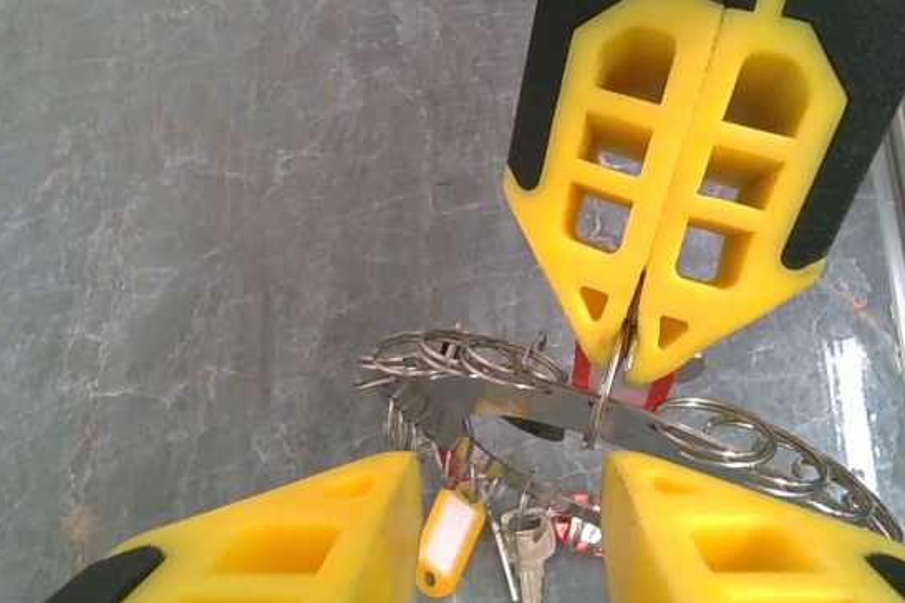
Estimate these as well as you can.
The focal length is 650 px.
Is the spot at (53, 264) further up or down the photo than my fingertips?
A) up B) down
A)
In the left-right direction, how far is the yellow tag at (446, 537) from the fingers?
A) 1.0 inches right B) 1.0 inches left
B)
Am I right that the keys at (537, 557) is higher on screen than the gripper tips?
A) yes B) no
B)
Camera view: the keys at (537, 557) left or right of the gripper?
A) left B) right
B)
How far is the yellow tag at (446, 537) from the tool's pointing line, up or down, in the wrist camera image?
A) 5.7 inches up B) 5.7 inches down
B)
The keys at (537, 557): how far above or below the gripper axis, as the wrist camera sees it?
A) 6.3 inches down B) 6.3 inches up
A)
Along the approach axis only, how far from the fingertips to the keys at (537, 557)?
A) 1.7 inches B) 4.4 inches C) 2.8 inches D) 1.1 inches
B)
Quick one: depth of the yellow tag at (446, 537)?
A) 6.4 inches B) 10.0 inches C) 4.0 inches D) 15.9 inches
B)
